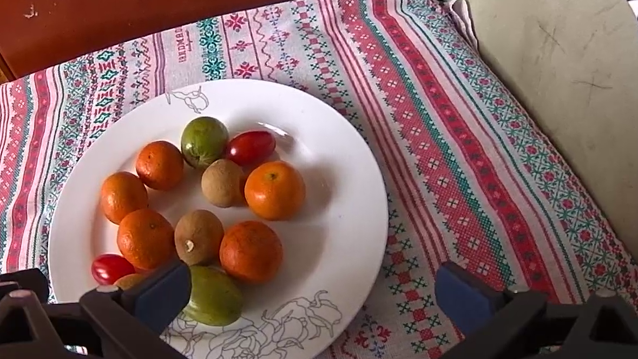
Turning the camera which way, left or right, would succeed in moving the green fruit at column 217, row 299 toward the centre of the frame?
Left.

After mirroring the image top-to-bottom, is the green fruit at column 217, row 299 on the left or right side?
Left.

